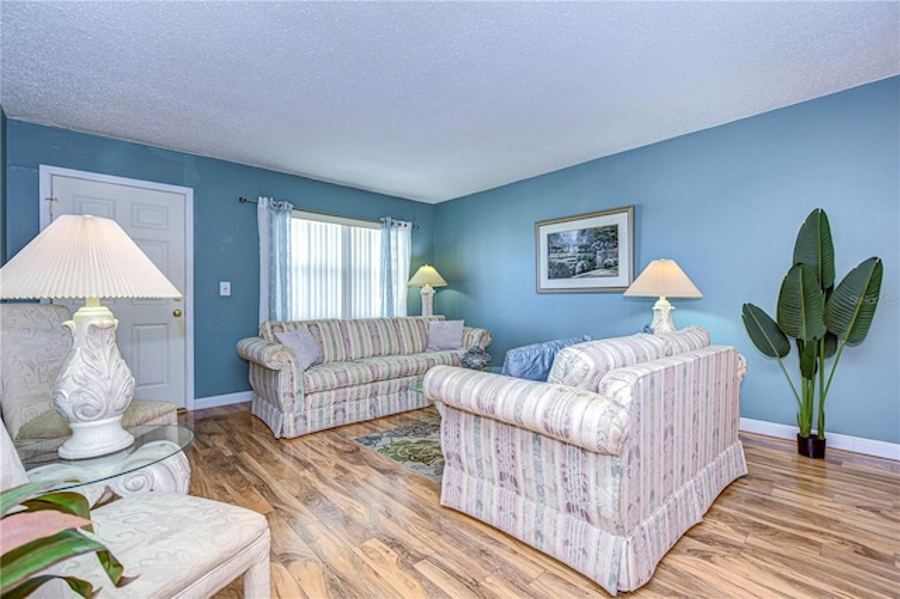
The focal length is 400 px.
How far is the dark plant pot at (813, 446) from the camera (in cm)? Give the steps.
Opposite edges: (796, 446), (826, 446)
Physical size: about 18.6 cm
Size in the image = 826 - 796 = 30 px
Distance = focal length * physical size / size in the image = 400 * 18.6 / 30 = 248.0 cm
